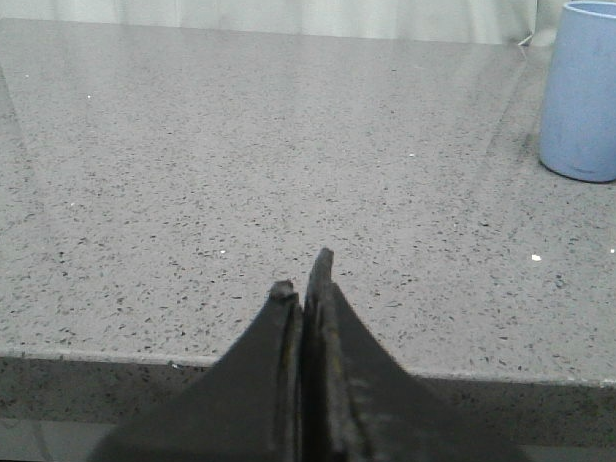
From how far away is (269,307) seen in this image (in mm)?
107

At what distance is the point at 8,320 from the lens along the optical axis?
202 millimetres

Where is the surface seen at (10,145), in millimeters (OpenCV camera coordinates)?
(-209, -60, 346)

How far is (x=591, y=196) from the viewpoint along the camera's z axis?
318 millimetres

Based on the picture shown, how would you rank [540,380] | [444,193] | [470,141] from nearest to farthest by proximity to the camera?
[540,380]
[444,193]
[470,141]

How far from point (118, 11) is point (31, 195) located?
1.805ft

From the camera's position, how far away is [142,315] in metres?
0.208

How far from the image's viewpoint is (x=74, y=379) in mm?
192

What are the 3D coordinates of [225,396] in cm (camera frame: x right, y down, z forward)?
(-1.1, 2.3, 7.0)

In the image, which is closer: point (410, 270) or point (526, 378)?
point (526, 378)

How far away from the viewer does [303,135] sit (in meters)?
0.388

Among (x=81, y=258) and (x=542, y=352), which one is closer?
(x=542, y=352)

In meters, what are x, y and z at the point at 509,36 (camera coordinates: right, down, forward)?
(0.302, -0.292, 0.725)

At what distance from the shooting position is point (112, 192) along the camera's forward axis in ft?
0.967

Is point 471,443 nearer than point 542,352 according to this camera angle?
Yes

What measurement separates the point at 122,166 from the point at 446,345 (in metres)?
0.236

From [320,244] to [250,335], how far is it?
16.7 centimetres

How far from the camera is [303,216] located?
28.1 cm

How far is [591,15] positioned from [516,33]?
0.494 meters

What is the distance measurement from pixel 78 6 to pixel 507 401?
789mm

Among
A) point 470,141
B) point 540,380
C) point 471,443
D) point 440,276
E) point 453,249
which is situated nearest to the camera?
point 471,443

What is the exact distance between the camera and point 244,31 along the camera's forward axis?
731 millimetres

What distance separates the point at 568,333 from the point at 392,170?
163mm
